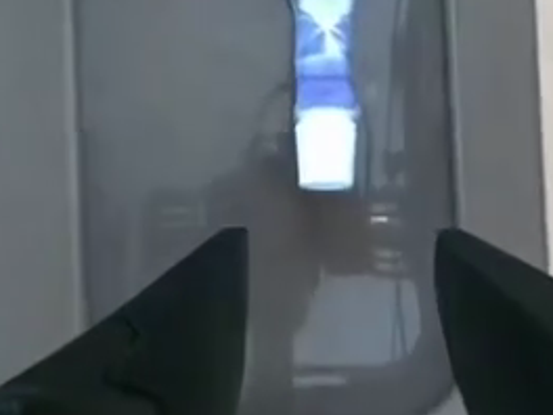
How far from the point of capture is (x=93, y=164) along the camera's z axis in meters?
0.209

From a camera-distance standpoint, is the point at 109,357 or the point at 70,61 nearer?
the point at 109,357

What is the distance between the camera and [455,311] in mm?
98

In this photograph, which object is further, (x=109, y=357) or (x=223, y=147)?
(x=223, y=147)

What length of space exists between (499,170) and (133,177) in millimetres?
113

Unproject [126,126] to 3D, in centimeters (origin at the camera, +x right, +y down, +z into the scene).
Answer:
(-4.6, -2.5, 20.9)

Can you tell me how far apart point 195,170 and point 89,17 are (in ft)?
0.192

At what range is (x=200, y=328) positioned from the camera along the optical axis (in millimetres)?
76

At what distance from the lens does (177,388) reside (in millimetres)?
66

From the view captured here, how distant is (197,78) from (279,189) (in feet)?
0.141

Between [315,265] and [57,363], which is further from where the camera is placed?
[315,265]

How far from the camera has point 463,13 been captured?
0.681ft

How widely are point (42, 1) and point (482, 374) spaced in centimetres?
17.7

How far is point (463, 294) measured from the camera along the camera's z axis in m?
0.094

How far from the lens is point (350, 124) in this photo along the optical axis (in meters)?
0.182

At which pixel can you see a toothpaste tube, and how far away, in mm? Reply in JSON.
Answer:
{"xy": [325, 24], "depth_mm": 182}

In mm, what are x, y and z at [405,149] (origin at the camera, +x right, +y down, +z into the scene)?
(40, -18, 212)

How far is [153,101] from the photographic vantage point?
0.686ft
